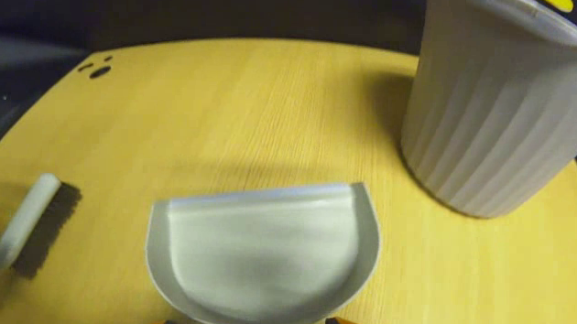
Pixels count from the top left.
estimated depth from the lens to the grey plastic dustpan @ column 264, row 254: 21 cm
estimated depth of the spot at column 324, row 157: 29 cm
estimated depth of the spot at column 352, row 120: 33 cm
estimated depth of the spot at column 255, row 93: 36 cm
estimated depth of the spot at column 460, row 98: 18 cm
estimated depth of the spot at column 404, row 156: 29 cm
